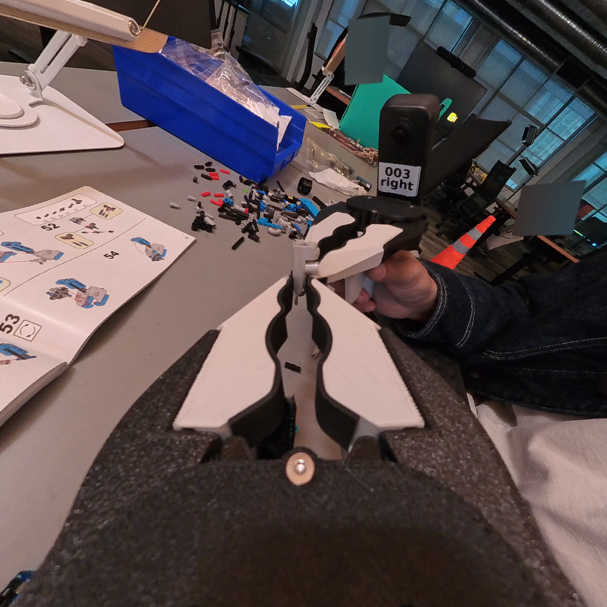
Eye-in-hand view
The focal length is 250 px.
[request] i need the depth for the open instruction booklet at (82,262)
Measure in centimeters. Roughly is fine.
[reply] approximately 22 cm
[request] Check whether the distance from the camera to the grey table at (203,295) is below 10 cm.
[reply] no
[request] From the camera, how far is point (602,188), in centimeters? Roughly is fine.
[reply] approximately 459 cm
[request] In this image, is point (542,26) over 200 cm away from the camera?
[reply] yes
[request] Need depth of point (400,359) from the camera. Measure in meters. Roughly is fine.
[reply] approximately 0.08 m
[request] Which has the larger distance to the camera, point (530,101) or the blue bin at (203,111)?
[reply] point (530,101)
